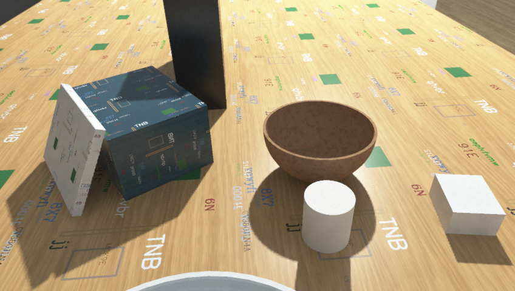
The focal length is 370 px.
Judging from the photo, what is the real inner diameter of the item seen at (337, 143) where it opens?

~8.8 centimeters.

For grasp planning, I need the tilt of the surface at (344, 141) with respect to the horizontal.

~51 degrees.

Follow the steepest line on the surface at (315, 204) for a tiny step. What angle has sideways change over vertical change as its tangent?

~90 degrees.

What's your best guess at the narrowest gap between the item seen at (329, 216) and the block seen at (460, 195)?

~6.9 centimeters.

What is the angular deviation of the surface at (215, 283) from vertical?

~39 degrees.

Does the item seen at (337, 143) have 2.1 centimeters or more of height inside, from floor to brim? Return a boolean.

True

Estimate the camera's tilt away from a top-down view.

~55 degrees.

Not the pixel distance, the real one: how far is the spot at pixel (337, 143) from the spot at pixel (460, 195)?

~10.9 centimeters.

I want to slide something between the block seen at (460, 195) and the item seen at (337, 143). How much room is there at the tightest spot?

~5.1 centimeters.

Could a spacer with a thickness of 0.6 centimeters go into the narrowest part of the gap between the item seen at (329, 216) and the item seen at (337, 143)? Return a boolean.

True

